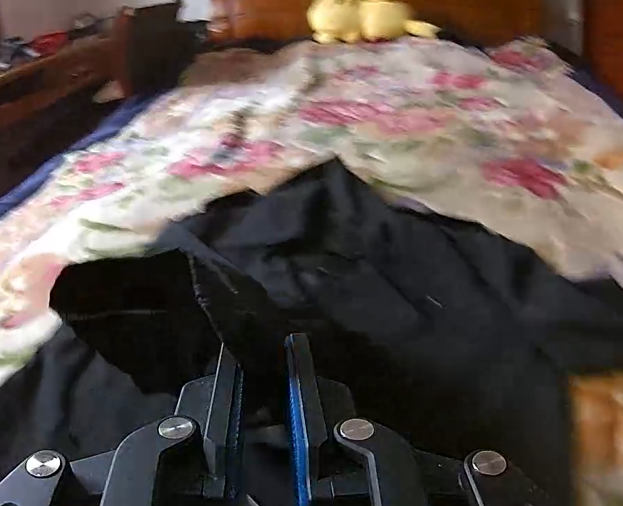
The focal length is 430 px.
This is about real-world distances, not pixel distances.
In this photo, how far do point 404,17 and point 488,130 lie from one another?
815mm

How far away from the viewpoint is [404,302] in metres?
0.417

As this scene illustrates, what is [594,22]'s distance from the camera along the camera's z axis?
103.3cm

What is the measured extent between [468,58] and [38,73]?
1.523 meters

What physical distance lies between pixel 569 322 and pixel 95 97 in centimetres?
176.8

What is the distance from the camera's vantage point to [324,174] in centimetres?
60.2

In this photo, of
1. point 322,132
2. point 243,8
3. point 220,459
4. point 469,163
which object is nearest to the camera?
point 220,459

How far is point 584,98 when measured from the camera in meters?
0.940

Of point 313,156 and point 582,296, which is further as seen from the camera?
point 313,156

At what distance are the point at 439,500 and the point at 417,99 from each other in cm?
104.5

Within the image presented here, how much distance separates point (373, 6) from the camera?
1337 mm

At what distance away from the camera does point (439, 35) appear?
136.5 cm

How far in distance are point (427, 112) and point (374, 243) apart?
0.544 meters

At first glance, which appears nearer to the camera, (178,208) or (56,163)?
(178,208)

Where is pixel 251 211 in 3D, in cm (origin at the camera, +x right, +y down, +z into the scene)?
(-7.7, -5.4, 55.1)

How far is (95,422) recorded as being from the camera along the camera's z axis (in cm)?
30.3

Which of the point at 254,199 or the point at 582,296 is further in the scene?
the point at 254,199

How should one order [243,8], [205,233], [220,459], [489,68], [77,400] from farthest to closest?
[243,8] > [489,68] > [205,233] > [77,400] > [220,459]

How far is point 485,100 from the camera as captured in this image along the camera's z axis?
0.934 metres

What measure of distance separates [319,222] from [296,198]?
54 millimetres

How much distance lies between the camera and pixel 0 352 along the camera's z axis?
0.380m

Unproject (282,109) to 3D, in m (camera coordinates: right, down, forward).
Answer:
(-0.066, -0.350, 1.025)

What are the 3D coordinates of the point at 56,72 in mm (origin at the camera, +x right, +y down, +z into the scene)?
(-973, -695, 1358)
